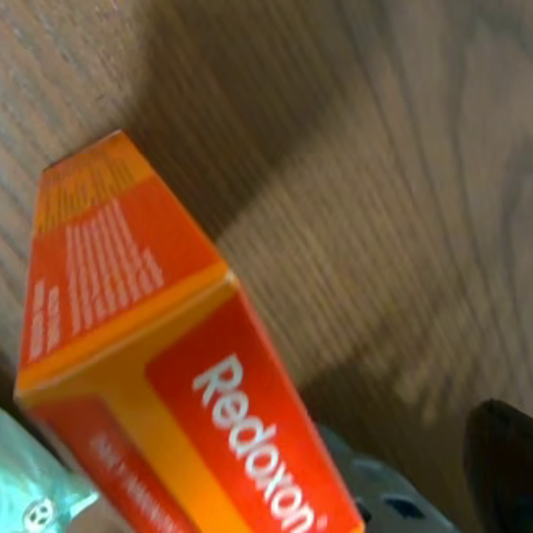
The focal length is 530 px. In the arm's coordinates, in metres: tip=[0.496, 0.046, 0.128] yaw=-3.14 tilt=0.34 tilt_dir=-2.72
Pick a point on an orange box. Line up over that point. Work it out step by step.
Orange box: at (157, 391)
Going straight down, the gripper lands at: (201, 427)
Error right in the picture ≈ -0.010 m
Error up in the picture ≈ 0.014 m
Picture right, in the arm's axes = (cos(yaw), sin(yaw)) = (cos(-3.14), sin(-3.14)) = (-1.000, -0.002)
Picture up, in the arm's axes = (-sin(yaw), cos(yaw)) = (0.002, -1.000)
Move = error right × picture right + error up × picture up = -0.010 × (-1.000, -0.002) + 0.014 × (0.002, -1.000) = (0.010, -0.014) m
New position = tip + move = (0.496, 0.046) + (0.010, -0.014) = (0.506, 0.032) m
Distance to move = √(0.010² + (-0.014)²) = 0.017 m
Already lined up (within 0.02 m)? 0.017 < 0.02, so yes
